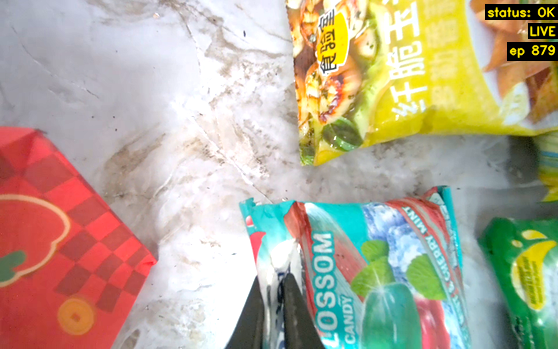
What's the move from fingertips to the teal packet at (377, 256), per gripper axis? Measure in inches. Estimate: 2.1 inches to the right, 0.3 inches up and 0.3 inches forward.
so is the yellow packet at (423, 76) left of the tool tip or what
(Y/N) N.
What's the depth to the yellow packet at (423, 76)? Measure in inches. It's roughly 4.0 inches from the lens.
